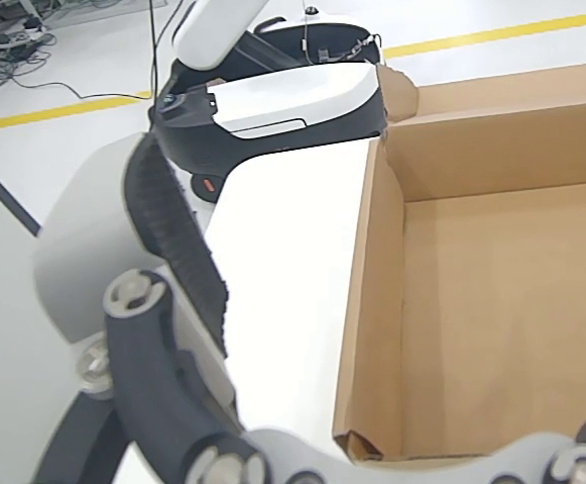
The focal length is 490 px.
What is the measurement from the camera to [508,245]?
12.59 inches

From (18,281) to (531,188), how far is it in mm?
529

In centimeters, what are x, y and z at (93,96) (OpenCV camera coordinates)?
(-95.5, -70.0, 246.3)

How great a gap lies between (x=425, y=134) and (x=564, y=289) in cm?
14.6

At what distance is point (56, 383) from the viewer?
610mm

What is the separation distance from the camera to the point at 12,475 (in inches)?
21.60

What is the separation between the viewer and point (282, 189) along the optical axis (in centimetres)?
45.0

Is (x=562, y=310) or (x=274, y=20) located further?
(x=274, y=20)

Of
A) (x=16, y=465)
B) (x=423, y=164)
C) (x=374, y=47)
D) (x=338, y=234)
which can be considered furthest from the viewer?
(x=374, y=47)

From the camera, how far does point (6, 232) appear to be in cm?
57.0

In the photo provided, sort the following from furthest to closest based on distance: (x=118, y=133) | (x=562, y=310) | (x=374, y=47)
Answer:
(x=118, y=133) → (x=374, y=47) → (x=562, y=310)

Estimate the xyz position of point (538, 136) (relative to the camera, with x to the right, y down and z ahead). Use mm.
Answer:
(177, -74, 320)

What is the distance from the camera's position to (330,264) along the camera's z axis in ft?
1.24

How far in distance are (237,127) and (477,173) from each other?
103.9 centimetres

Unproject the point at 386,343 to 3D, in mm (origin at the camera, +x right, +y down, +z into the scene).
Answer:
(52, 56, 274)

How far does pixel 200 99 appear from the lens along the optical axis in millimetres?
1394

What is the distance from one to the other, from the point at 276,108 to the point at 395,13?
4.114 feet

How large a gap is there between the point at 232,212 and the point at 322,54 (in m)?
1.24

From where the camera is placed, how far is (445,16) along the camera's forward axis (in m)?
2.00

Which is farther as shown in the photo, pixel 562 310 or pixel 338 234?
pixel 338 234

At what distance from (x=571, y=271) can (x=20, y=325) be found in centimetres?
54.5

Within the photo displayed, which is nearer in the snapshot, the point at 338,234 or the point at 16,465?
the point at 338,234

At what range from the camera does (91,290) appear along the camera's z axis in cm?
9.2
